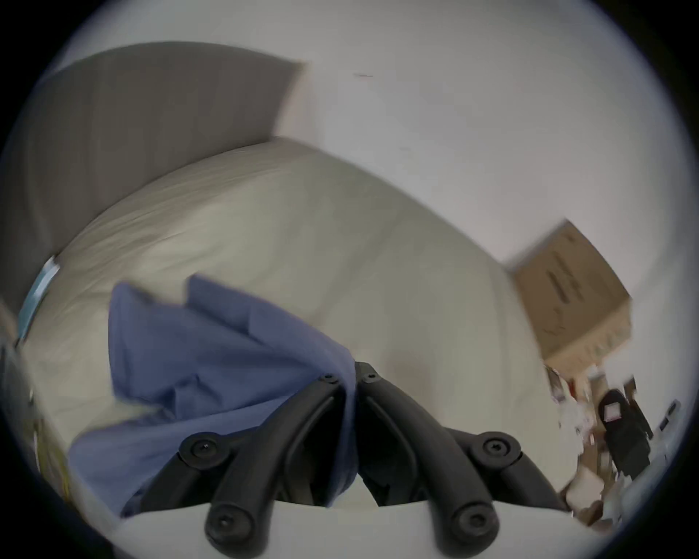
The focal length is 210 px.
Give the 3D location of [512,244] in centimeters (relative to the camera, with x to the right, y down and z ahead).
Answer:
(89.1, -19.9, 89.8)

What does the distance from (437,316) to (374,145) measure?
0.750m

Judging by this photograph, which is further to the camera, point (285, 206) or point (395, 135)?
point (395, 135)

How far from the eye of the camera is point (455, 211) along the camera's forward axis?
2.903 ft

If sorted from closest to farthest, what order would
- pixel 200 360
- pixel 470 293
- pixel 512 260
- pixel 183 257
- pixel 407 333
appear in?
1. pixel 200 360
2. pixel 183 257
3. pixel 407 333
4. pixel 470 293
5. pixel 512 260

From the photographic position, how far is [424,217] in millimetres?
822

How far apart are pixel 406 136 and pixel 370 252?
0.619m

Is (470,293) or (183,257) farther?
(470,293)

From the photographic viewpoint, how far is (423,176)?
0.815m

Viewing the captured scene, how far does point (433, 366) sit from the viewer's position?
1.155 ft

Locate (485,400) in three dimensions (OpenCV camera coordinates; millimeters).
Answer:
(305, 270, 350)

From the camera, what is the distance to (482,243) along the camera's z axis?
954 mm

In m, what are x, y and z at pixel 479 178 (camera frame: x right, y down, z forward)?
(0.586, -0.460, 0.743)

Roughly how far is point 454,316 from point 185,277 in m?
0.568

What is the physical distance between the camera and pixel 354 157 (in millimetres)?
829

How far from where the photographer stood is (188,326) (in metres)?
0.199

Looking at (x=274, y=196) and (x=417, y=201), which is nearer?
(x=274, y=196)

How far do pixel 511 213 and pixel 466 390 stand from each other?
916 millimetres

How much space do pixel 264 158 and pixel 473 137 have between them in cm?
83.0

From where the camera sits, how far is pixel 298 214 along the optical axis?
457mm

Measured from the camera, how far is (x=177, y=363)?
0.171 m

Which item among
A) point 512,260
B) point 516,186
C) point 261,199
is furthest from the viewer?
point 512,260

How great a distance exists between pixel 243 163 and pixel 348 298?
52.6 cm
